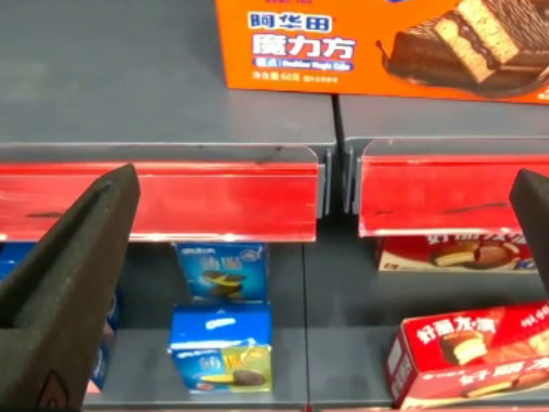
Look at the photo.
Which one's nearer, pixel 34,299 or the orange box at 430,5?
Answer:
Pixel 34,299
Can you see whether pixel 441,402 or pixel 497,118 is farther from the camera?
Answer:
Pixel 441,402
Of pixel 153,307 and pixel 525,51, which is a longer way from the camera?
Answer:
Pixel 153,307
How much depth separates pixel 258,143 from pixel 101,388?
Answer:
Approximately 33 centimeters
